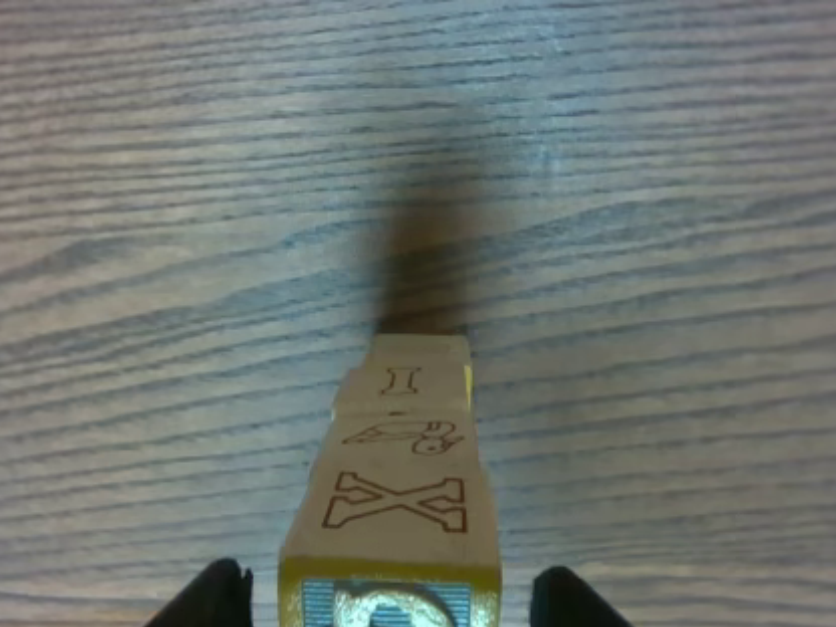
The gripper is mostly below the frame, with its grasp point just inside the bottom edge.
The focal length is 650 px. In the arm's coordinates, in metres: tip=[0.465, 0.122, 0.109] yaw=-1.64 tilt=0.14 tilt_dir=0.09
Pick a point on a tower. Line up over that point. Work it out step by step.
Tower: pixel (398, 483)
Where the gripper would land: (406, 598)
Error right in the picture ≈ -0.002 m
Error up in the picture ≈ 0.011 m
Picture right, in the arm's axes = (cos(yaw), sin(yaw)) = (cos(-1.64), sin(-1.64)) = (-0.069, -0.998)
Picture up, in the arm's axes = (-sin(yaw), cos(yaw)) = (0.998, -0.069)
Move = error right * picture right + error up * picture up = -0.002 * (-0.069, -0.998) + 0.011 * (0.998, -0.069) = (0.011, 0.001) m
Goal = tip + move = (0.465, 0.122) + (0.011, 0.001) = (0.476, 0.123) m
Length of the move = sqrt(0.011^2 + 0.001^2) = 0.011 m
Lined up before the move (within 0.02 m)? 0.011 < 0.02, so yes
